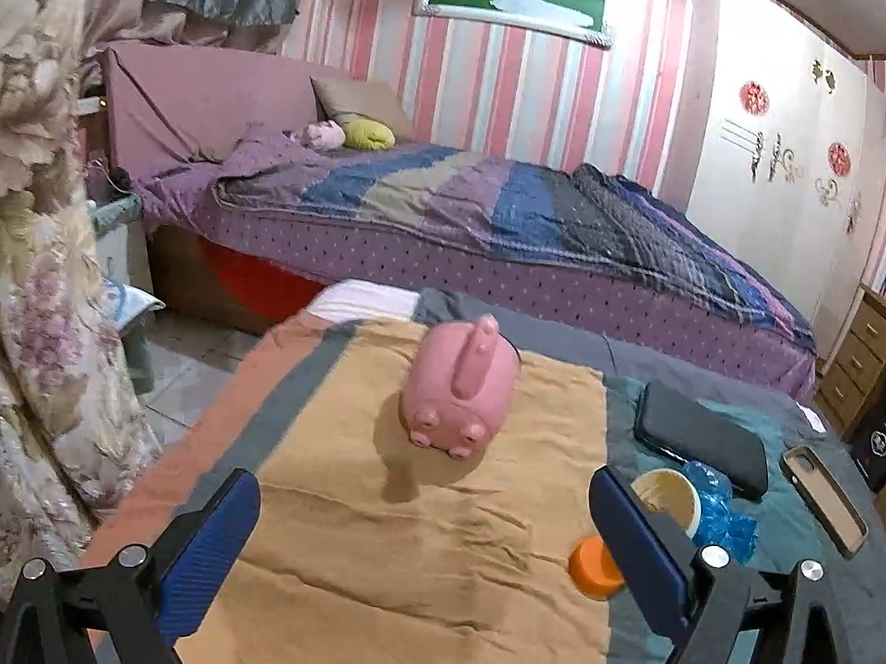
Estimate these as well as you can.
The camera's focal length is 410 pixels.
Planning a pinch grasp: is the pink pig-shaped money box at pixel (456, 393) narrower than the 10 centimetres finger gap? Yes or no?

Yes.

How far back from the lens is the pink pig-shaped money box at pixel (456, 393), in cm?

Estimated at 24.1 centimetres.

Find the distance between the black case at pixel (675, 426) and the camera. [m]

It's about 0.297 metres away.

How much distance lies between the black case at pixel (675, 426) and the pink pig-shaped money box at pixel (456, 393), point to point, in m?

approx 0.209 metres

